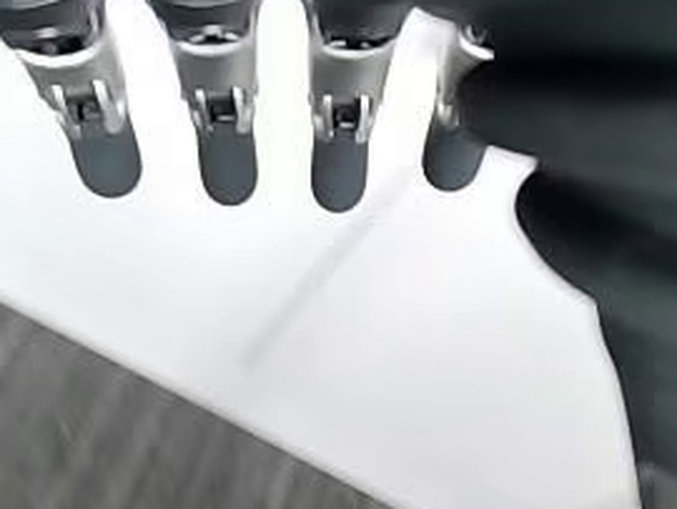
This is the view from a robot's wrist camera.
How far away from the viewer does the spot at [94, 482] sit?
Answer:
30.9 in.
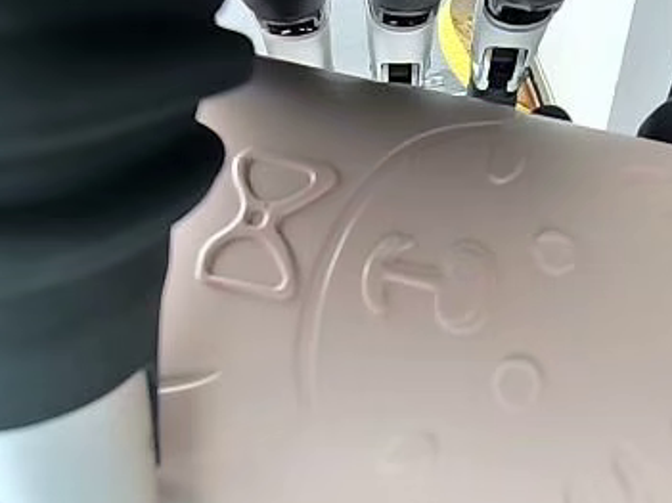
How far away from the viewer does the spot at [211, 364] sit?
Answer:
4.1 in.
